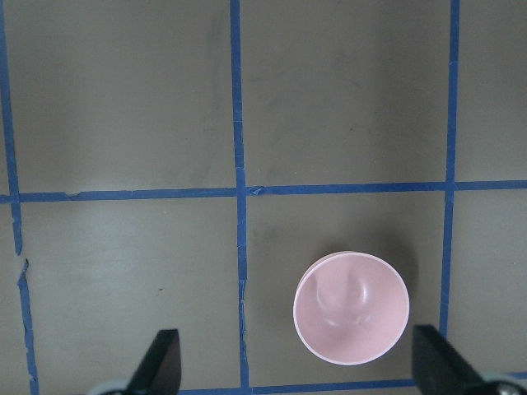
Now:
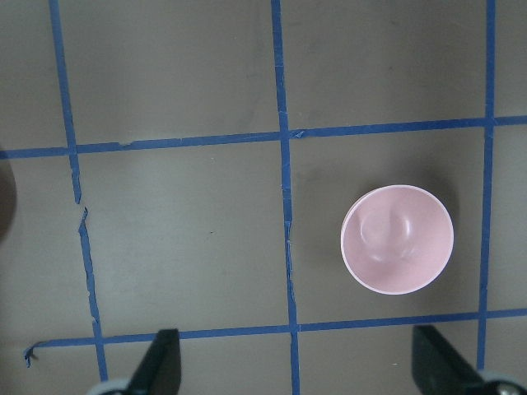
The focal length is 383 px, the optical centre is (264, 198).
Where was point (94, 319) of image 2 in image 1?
[31, 378]
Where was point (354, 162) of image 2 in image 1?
[312, 222]
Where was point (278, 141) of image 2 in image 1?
[235, 198]
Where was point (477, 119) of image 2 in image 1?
[437, 183]
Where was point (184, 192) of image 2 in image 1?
[133, 247]
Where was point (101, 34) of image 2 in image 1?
[51, 80]
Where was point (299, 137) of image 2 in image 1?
[256, 194]
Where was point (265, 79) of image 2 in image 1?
[223, 134]
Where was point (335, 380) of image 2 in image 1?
out of view
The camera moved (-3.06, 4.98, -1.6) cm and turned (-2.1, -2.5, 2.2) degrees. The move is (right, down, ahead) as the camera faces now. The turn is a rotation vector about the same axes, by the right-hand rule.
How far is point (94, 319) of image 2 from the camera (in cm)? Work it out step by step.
Same point in image 1: (31, 378)
Lens distortion: small
Without the rotation = (31, 378) rotated by (2.1, 2.5, -2.2) degrees = (63, 365)
Parallax in y = 365 − 319 = 46 px
Pixels from centre = 365 − 198 = 167 px
Depth = (focal length × move down − pixels from centre × move ahead) / parallax = (383 × 4.98 − 167 × (-1.6)) / 46 = (1907.34 − (-267.2)) / 46 = 2174.54 / 46 = 47.3 cm
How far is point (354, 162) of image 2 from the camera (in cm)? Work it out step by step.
Same point in image 1: (312, 222)
Lens distortion: small
Without the rotation = (312, 222) rotated by (2.1, 2.5, -2.2) degrees = (330, 206)
Parallax in y = 206 − 162 = 44 px
Pixels from centre = 206 − 198 = 8 px
Depth = (focal length × move down − pixels from centre × move ahead) / parallax = (383 × 4.98 − 8 × (-1.6)) / 44 = (1907.34 − (-12.8)) / 44 = 1920.14 / 44 = 43.6 cm
